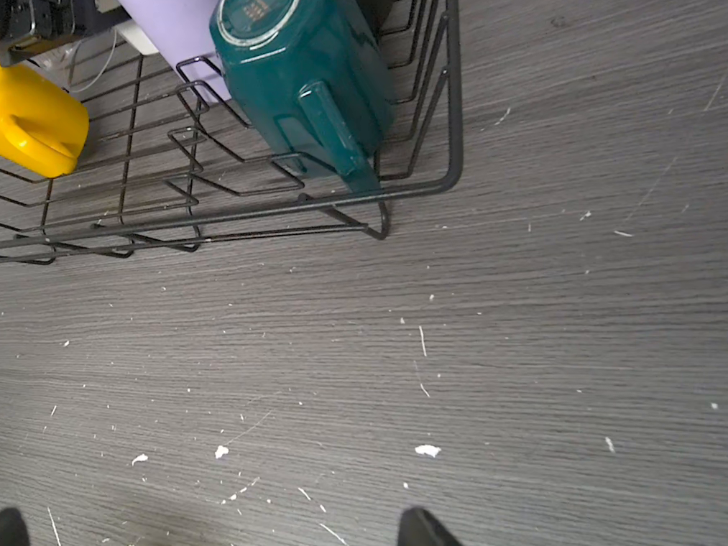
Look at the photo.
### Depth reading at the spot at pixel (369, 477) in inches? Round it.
Approximately 12 in

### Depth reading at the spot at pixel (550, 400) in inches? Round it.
Approximately 11 in

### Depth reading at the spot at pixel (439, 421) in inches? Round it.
Approximately 12 in

